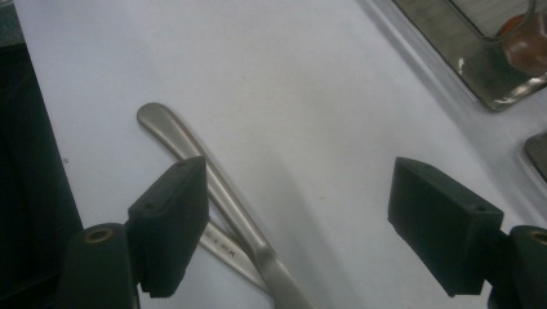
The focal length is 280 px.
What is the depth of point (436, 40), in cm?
18.9
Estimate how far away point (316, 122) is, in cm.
17.4
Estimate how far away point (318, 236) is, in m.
0.153
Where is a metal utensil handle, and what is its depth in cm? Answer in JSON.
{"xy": [156, 117], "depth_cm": 16.6}
